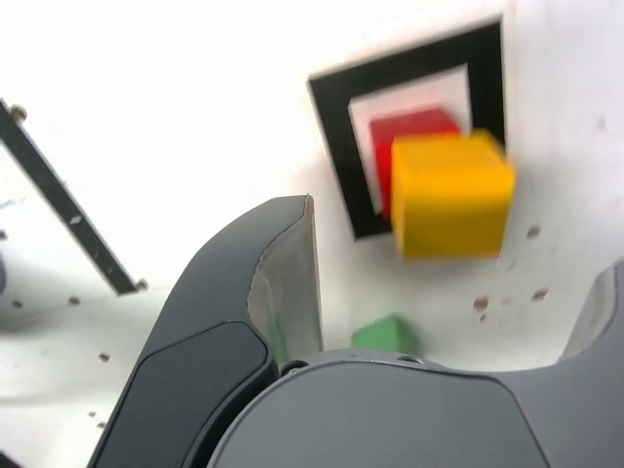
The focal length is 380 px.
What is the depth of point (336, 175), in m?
0.23
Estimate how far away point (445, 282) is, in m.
0.27
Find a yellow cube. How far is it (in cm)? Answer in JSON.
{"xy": [450, 193], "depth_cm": 14.6}
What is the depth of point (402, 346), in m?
0.28
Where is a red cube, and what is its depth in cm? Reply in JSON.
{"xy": [411, 121], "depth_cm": 19.6}
